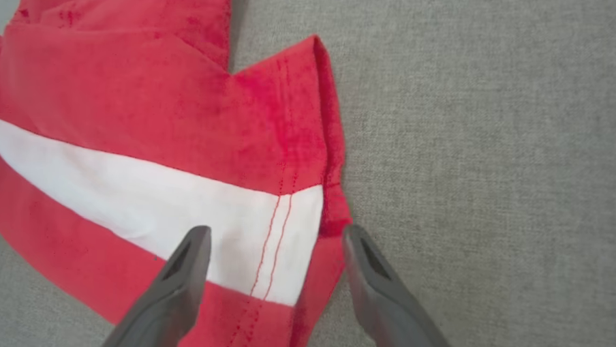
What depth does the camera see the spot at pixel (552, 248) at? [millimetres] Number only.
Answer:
105
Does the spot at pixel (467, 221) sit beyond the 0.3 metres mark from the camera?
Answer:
No.
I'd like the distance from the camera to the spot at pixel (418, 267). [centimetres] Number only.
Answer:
11.2
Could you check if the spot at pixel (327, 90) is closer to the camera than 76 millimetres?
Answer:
No.
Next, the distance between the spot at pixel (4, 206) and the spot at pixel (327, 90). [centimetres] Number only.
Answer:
17.7
